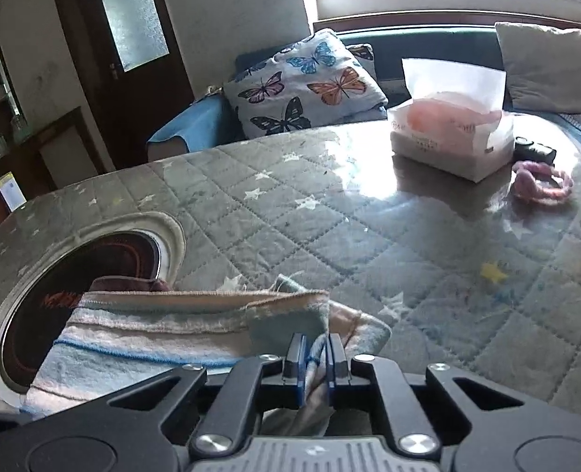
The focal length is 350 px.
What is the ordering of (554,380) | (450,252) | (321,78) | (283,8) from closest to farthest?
(554,380)
(450,252)
(321,78)
(283,8)

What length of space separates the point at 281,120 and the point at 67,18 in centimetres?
190.7

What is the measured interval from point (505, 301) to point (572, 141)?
1.045 ft

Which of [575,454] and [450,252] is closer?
[575,454]

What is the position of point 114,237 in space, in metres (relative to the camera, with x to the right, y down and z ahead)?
(-0.221, 0.000, 0.400)

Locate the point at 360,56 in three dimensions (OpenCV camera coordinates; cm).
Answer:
(31.5, -85.3, 148.0)

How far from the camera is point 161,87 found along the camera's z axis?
2111mm

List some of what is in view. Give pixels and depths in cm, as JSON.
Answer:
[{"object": "butterfly cushion", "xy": [306, 83], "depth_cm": 137.3}, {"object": "dark wooden door", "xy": [123, 41], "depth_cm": 208.0}, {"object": "round table", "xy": [409, 224], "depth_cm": 27.7}, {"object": "grey pillow", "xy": [554, 69], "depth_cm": 116.3}]

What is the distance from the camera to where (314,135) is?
48.8 centimetres

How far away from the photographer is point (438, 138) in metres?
0.31

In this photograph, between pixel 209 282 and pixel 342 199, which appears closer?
pixel 209 282

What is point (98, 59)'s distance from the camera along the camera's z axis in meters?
2.06

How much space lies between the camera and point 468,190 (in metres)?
0.30

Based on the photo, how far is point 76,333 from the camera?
21.6 centimetres

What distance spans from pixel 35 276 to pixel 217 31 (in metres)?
1.78

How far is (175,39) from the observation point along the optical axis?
5.748ft

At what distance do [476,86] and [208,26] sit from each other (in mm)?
1857

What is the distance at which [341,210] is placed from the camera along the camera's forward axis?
1.040 ft
